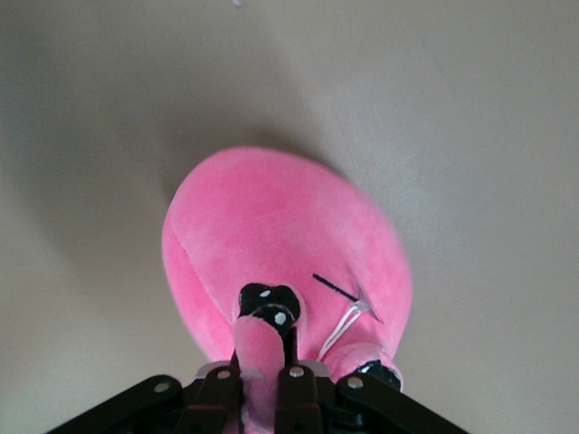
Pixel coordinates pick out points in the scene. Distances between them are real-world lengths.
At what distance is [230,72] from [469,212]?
23.1cm

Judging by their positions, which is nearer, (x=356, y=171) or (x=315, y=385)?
(x=315, y=385)

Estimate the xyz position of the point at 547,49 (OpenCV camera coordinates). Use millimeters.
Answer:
(194, -128, 263)

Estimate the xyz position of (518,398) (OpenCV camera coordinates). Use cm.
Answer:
(22.1, 17.5, 33.7)

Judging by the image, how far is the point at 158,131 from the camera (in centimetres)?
30.0

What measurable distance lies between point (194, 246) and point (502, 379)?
1.039 feet

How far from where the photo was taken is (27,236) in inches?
13.13

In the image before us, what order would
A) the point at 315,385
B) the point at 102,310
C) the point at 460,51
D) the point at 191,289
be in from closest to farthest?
the point at 315,385 → the point at 460,51 → the point at 191,289 → the point at 102,310

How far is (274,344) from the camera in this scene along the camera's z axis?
12.7 cm

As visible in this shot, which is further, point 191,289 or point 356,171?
point 191,289

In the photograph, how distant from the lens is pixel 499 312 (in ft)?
1.040

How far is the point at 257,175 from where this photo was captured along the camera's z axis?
28.9 cm

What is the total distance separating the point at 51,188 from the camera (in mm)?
320

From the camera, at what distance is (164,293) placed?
33.8cm

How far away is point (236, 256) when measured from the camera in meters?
0.287

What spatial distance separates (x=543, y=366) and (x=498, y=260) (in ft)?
0.389

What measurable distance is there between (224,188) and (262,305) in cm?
16.9
